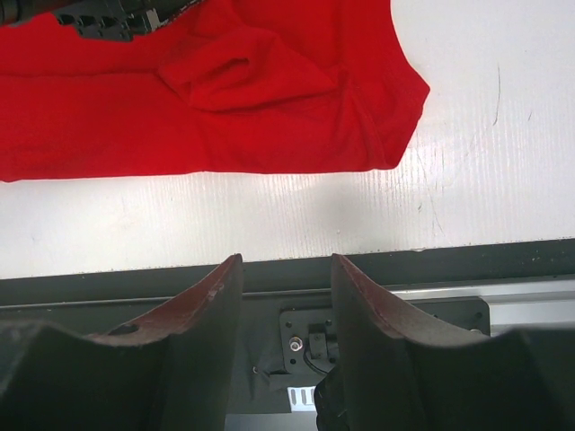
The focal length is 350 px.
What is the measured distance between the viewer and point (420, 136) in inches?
12.47

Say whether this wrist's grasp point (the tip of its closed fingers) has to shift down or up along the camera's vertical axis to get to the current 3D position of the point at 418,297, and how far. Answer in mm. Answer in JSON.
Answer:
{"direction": "down", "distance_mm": 57}

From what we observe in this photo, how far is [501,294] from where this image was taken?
1.077 feet

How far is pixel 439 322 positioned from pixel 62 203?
1.337 feet

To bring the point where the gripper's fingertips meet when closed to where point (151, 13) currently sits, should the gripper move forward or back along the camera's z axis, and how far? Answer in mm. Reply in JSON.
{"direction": "forward", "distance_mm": 38}

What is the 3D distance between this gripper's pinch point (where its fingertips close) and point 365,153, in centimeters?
19.5

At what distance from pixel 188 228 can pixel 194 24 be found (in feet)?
0.64

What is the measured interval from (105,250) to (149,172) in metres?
0.10

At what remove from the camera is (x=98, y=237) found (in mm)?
375

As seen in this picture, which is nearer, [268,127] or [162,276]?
[268,127]

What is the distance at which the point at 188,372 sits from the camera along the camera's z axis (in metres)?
0.07

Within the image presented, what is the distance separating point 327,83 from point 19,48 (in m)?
0.31

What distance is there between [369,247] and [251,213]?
12.0cm

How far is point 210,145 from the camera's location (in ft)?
1.10

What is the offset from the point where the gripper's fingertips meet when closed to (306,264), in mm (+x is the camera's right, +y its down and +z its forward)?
(20, 27, 202)

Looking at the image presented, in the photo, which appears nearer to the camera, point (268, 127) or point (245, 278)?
point (268, 127)

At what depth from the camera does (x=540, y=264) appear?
324mm

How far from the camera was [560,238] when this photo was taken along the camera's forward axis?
314 mm

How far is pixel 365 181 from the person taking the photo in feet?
1.08

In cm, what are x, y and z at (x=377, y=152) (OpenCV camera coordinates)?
(7.8, -6.0, 30.7)

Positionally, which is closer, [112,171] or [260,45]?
[260,45]

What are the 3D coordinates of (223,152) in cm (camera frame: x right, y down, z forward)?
(-6.3, -6.5, 33.6)

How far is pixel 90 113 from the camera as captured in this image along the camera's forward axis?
1.152 feet

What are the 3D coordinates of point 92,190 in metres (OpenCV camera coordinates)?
(-0.208, -0.031, 0.368)

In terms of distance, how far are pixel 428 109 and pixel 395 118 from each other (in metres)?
0.03
